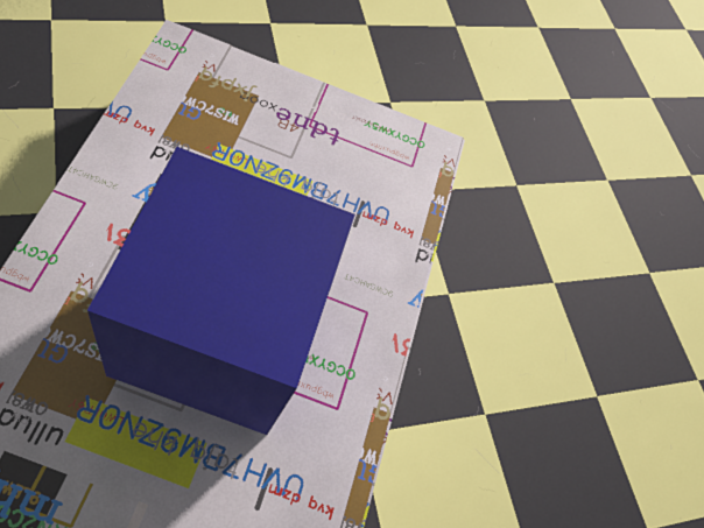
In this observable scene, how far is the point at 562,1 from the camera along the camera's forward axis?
0.381 metres

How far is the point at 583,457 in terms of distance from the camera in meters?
0.253

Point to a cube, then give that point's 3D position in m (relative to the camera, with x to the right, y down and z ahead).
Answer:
(219, 290), at (-0.033, 0.007, 0.155)

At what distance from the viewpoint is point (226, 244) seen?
162mm

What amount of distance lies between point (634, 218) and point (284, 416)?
0.208 meters

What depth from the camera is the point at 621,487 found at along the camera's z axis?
0.251 metres

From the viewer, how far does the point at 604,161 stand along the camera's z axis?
0.329 meters

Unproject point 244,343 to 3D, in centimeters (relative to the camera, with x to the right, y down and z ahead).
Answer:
(-2.6, 1.9, 15.1)

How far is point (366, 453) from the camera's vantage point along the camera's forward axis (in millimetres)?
200

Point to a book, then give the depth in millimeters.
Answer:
(133, 451), 182 millimeters

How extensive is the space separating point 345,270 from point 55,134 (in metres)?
0.136

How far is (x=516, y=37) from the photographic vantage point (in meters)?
0.356

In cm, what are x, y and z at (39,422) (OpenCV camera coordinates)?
(-9.0, 4.6, 17.9)

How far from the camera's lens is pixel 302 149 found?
0.809 ft

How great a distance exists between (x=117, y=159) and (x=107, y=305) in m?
0.095
